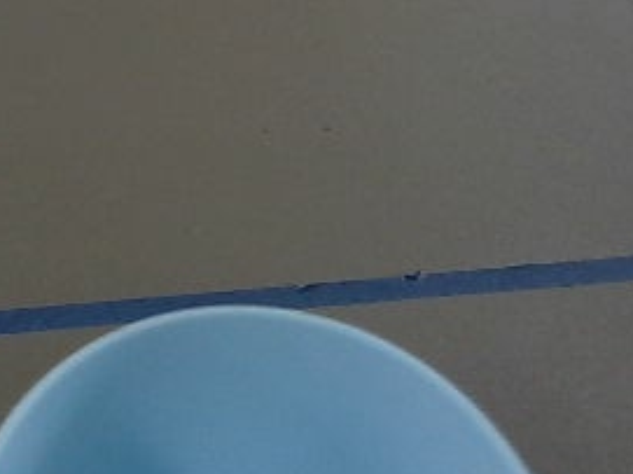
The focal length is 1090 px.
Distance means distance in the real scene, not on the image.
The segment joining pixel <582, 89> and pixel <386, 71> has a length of 6.8 cm.
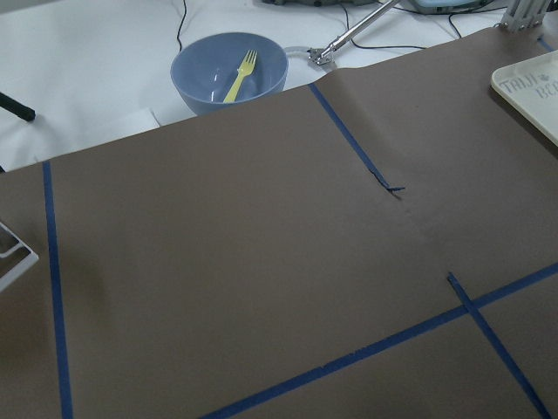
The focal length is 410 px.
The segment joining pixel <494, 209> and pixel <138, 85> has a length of 67.0 cm.
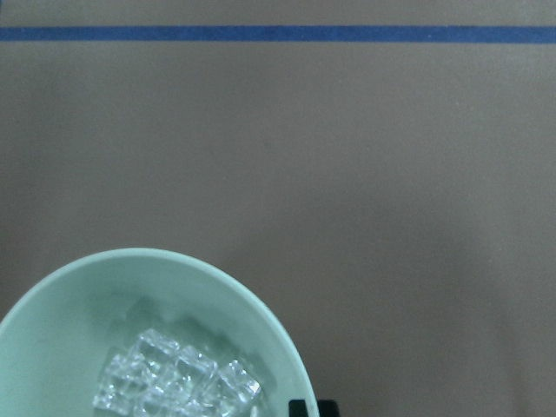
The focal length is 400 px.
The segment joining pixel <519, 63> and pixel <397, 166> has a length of 8.4 cm.
